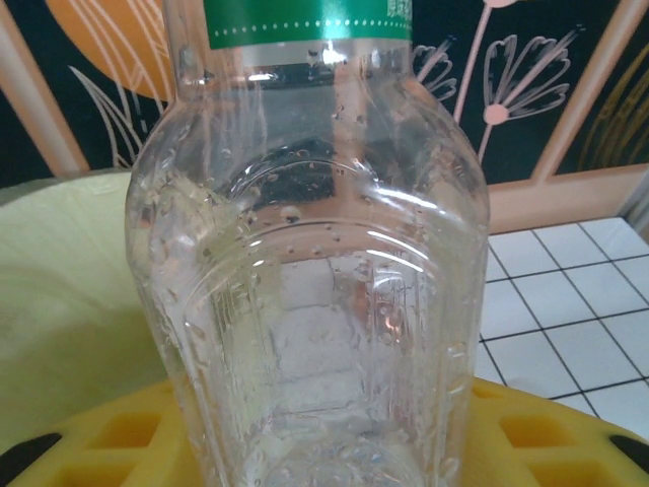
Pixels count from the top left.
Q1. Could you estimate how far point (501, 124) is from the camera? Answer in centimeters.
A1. 57.9 cm.

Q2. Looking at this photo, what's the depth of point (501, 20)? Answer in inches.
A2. 18.2 in.

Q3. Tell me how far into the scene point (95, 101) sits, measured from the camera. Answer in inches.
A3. 16.9 in.

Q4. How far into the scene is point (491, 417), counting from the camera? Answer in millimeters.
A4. 74 mm.

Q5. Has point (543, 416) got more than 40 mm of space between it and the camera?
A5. Yes.

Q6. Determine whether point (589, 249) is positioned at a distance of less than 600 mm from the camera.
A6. No.

